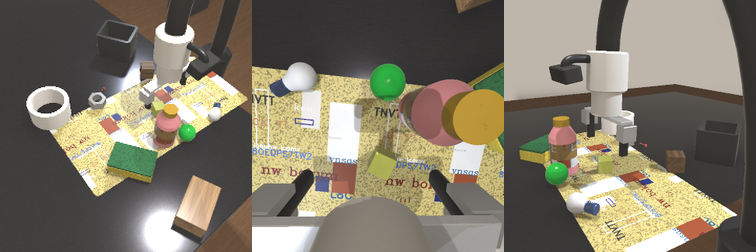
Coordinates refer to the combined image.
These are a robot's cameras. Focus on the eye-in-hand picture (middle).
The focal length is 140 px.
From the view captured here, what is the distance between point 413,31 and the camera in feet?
0.55

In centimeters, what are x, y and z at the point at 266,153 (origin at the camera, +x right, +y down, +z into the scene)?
(-14.9, 3.7, 18.3)

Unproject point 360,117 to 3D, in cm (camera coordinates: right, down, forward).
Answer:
(-2.3, -1.1, 18.1)

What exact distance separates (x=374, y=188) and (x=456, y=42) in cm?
21.4

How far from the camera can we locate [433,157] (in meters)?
0.19

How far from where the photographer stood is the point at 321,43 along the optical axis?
0.546ft

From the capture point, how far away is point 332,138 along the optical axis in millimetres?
183

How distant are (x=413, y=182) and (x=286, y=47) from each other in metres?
0.24

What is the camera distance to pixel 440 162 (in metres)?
0.19

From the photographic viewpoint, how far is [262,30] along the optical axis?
0.16m

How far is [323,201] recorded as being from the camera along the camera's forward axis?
0.644ft

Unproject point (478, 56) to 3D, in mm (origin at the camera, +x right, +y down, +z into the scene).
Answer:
(124, -86, 175)

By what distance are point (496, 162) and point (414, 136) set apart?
0.401 ft

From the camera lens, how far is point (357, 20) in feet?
0.54

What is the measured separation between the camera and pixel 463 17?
0.17m
